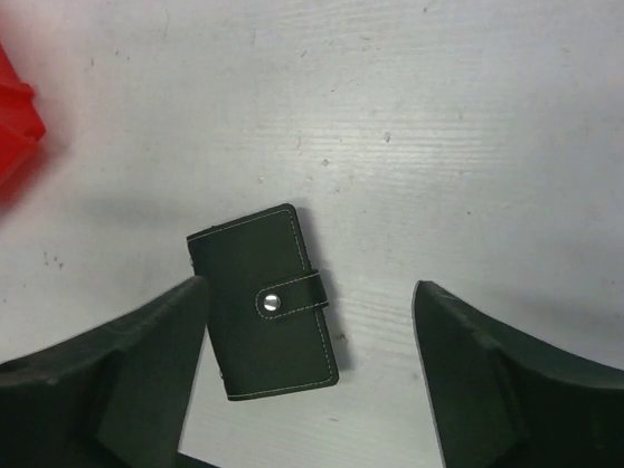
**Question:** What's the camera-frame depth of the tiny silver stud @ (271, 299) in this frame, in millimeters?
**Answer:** 250 mm, roughly.

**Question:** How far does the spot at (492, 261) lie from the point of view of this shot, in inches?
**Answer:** Depth: 8.7 in.

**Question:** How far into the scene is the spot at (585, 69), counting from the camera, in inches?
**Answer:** That's 7.9 in.

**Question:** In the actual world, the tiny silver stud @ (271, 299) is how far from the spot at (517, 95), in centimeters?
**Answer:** 16.6 cm

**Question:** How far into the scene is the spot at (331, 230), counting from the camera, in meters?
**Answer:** 0.253 m.

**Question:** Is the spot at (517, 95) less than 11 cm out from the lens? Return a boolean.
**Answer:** False

